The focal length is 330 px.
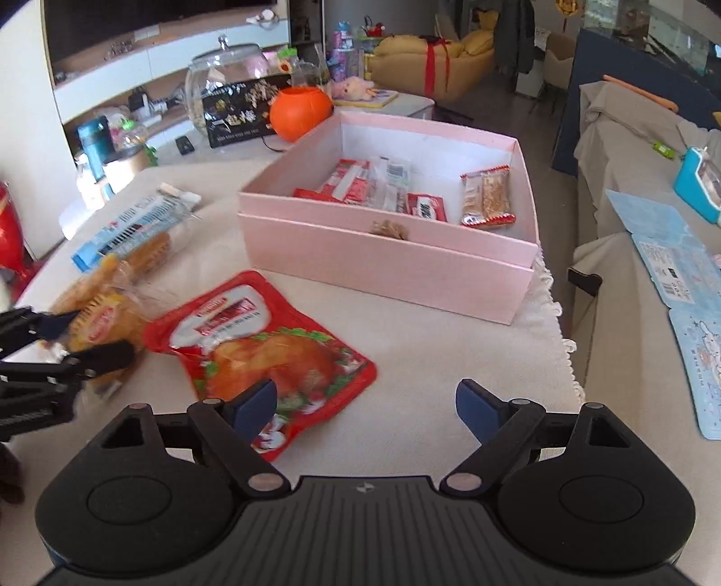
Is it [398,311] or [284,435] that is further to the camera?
[398,311]

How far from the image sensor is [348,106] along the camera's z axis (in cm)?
92.6

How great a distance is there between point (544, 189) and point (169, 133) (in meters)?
2.056

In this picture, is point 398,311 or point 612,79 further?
point 612,79

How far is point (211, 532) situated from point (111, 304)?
0.200 meters

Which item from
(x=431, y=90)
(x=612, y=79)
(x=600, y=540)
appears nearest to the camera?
(x=600, y=540)

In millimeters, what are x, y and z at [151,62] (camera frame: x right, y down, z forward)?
(-1172, -1320, 1198)

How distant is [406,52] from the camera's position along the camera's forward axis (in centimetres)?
140.4

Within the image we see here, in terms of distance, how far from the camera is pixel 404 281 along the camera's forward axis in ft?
0.698

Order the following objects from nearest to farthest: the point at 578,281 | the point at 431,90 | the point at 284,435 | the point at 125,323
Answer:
the point at 284,435 → the point at 125,323 → the point at 578,281 → the point at 431,90

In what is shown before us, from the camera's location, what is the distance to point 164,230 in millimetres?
251

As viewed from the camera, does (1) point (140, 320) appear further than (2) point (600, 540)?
Yes

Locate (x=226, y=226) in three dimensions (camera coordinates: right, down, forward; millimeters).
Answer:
(-130, -72, 292)

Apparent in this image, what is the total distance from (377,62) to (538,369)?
1.884m

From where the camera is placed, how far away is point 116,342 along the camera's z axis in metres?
0.168

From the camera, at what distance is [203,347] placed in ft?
0.578

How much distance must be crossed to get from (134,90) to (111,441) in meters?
2.282

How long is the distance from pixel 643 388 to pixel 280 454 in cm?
38.9

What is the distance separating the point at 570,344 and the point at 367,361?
0.442 feet

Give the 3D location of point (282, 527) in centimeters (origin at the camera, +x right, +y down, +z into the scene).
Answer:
(-1.3, 3.5, 4.3)

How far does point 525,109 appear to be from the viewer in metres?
2.591

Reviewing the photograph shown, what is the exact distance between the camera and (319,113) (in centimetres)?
65.6

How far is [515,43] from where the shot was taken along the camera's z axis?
122.3 centimetres
